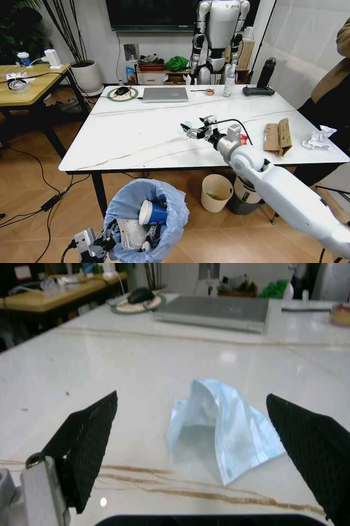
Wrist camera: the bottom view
**What is the distance between the camera and the pale-blue tissue at (224, 430)? Use a full sentence.**
The camera depth at the pale-blue tissue at (224, 430) is 0.192 meters.

**how far away is pixel (222, 276) from the camera in this shot
Tell me briefly.**
Pixel (222, 276) has a depth from the camera of 2.049 meters.

**Tell me the distance from the viewpoint to pixel (190, 460). Use a full sentence.**
Relative to the camera, pixel (190, 460) sits at a depth of 0.207 meters.

**Is the distance from the camera to pixel (115, 376) smaller than the distance from the camera to pixel (189, 489)? True or false?**
False

**Range to pixel (82, 293)? Tell me briefly.**
The camera is separated from pixel (82, 293) by 1.156 meters.

**What's nearer the camera in this picture, pixel (177, 459) or pixel (107, 322)? Use a full sentence.**
Between pixel (107, 322) and pixel (177, 459), the nearer to the camera turns out to be pixel (177, 459).

**So how far is pixel (107, 322) from the pale-blue tissue at (224, 430)? Use a full sentence.**
A straight line from pixel (107, 322) to the pale-blue tissue at (224, 430) would be 0.504 meters long.

